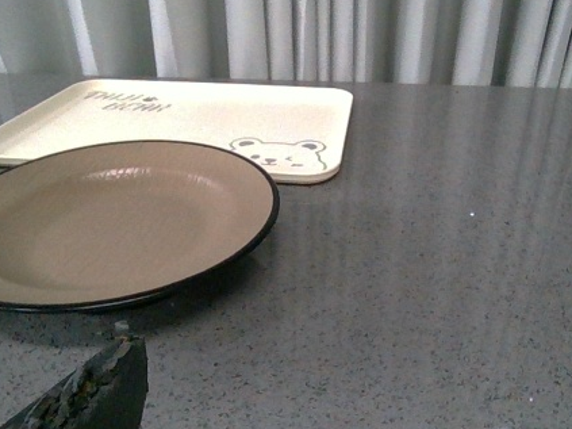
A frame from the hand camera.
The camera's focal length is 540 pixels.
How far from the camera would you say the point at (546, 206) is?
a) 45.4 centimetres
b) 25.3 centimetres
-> a)
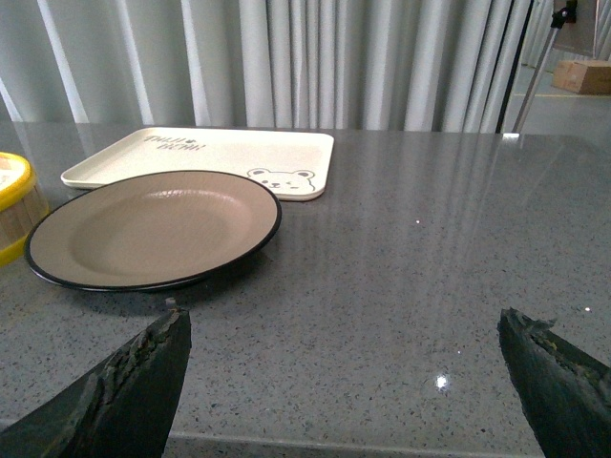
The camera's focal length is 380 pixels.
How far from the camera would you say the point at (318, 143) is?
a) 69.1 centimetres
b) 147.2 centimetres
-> a)
